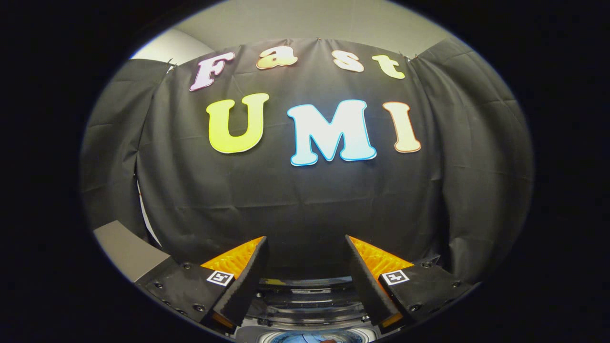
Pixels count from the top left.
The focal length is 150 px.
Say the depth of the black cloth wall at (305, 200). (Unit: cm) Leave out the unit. 62.4
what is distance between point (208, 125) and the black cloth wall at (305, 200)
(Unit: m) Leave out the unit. 0.614
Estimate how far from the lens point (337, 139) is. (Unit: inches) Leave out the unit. 23.9
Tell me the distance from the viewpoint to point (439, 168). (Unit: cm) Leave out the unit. 55.3
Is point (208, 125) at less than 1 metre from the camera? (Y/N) Y
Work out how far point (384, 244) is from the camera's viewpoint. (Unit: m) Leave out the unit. 0.628
